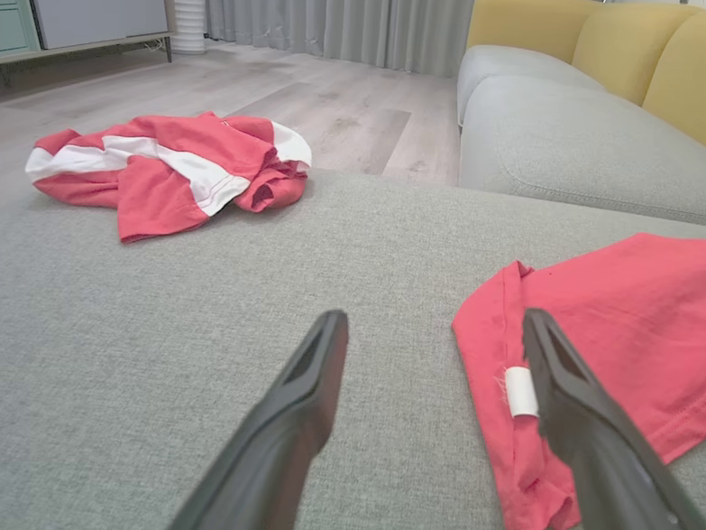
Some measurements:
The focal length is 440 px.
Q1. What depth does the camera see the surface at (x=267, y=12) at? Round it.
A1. approximately 142 in

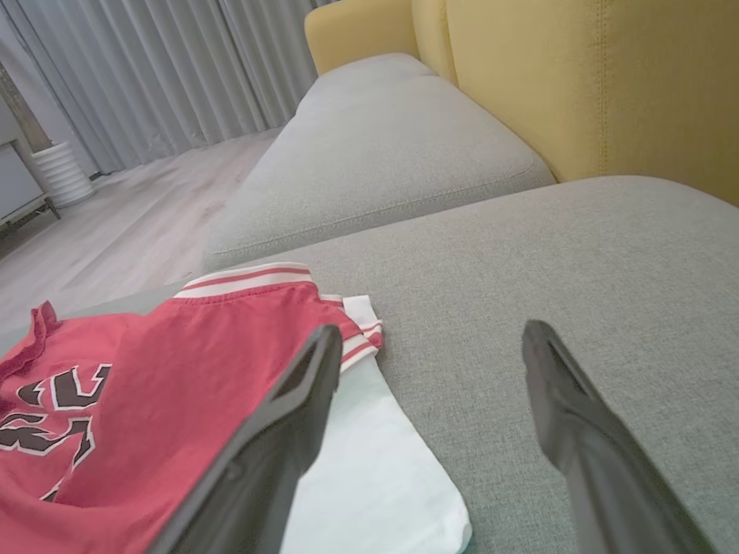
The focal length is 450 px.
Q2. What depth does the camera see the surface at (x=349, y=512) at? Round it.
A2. approximately 8 in

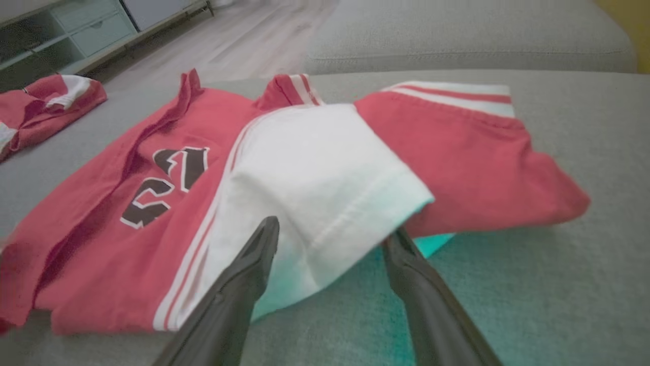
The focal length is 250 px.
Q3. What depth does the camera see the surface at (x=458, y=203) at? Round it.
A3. approximately 4 in

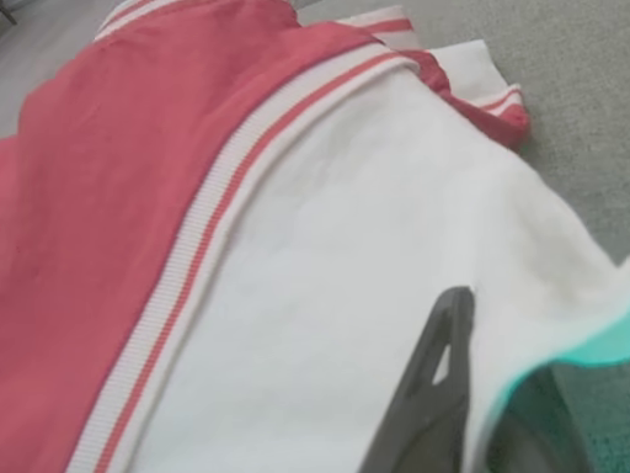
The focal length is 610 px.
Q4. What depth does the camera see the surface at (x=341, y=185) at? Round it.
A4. approximately 6 in

